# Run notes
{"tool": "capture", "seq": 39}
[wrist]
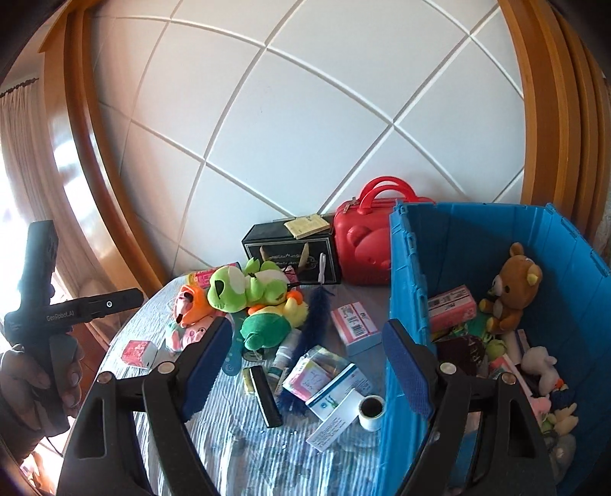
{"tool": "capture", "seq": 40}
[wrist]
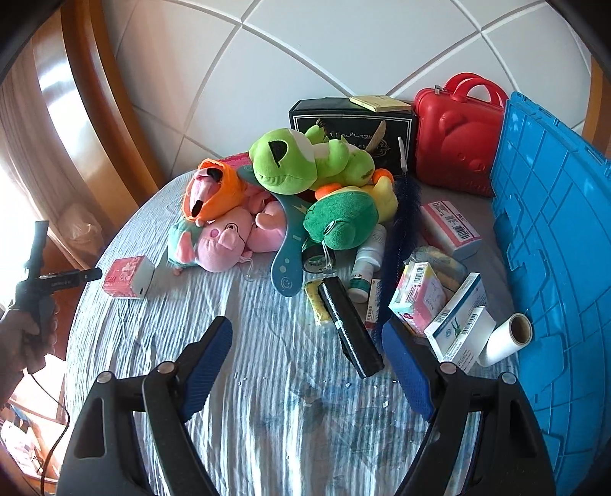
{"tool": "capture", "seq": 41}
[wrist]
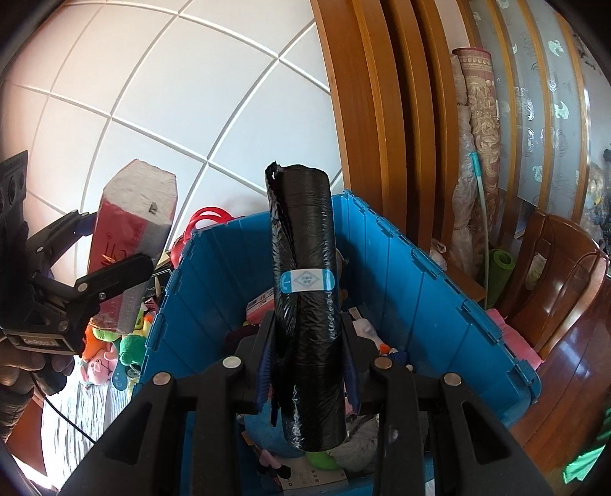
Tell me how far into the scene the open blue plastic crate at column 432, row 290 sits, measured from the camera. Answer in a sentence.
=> The open blue plastic crate at column 432, row 290 sits 27.7 centimetres from the camera.
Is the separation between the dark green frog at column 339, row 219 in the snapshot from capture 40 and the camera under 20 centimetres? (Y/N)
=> N
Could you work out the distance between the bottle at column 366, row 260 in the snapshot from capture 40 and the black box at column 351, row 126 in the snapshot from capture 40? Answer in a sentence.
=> The black box at column 351, row 126 in the snapshot from capture 40 lies at a distance from the bottle at column 366, row 260 in the snapshot from capture 40 of about 29.9 centimetres.
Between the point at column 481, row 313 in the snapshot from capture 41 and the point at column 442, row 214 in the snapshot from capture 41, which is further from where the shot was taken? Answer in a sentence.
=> Ranking the point at column 442, row 214 in the snapshot from capture 41 and the point at column 481, row 313 in the snapshot from capture 41 by depth, the farther comes out as the point at column 442, row 214 in the snapshot from capture 41.
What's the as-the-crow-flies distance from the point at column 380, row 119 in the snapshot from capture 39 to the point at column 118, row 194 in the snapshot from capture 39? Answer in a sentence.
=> The 3D distance between the point at column 380, row 119 in the snapshot from capture 39 and the point at column 118, row 194 in the snapshot from capture 39 comes to 100.1 centimetres.
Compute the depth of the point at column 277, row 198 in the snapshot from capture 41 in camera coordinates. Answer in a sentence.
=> From where the picture was taken, the point at column 277, row 198 in the snapshot from capture 41 is about 11.7 centimetres away.
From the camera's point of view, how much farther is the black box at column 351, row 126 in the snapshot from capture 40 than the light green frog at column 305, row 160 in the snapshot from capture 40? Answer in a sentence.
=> The black box at column 351, row 126 in the snapshot from capture 40 is farther from the camera than the light green frog at column 305, row 160 in the snapshot from capture 40 by 12.8 centimetres.
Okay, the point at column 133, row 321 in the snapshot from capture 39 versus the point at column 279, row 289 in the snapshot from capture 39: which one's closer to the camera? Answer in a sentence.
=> From the camera's viewpoint, the closer of the point at column 133, row 321 in the snapshot from capture 39 and the point at column 279, row 289 in the snapshot from capture 39 is the point at column 279, row 289 in the snapshot from capture 39.
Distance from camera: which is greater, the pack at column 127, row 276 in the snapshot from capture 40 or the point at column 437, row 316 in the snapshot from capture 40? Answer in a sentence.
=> Of the pack at column 127, row 276 in the snapshot from capture 40 and the point at column 437, row 316 in the snapshot from capture 40, the more distant from the viewpoint is the pack at column 127, row 276 in the snapshot from capture 40.
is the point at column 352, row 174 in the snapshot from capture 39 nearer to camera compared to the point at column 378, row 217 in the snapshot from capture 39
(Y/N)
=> N
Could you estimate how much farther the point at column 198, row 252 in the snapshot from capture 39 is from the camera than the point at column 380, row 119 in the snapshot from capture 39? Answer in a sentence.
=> The difference in camera distance, the point at column 198, row 252 in the snapshot from capture 39 minus the point at column 380, row 119 in the snapshot from capture 39, is 40.7 centimetres.
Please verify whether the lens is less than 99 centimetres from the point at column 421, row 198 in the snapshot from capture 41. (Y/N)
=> Y
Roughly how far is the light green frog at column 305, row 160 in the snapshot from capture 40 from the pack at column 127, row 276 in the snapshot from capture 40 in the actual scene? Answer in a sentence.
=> The segment joining the light green frog at column 305, row 160 in the snapshot from capture 40 and the pack at column 127, row 276 in the snapshot from capture 40 has a length of 41.6 centimetres.
